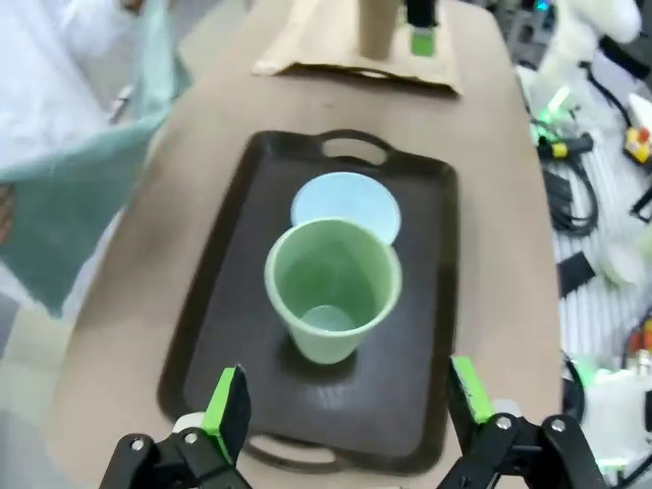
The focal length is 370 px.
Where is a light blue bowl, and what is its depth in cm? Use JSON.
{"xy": [346, 204], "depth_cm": 39.9}
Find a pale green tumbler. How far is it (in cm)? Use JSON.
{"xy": [331, 290], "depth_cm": 36.4}
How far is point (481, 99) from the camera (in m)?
0.598
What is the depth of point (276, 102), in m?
0.559
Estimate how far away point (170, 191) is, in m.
0.471
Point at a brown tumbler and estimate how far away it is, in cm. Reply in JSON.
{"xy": [379, 24], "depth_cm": 54.1}
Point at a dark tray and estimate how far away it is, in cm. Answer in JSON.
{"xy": [418, 337], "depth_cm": 38.9}
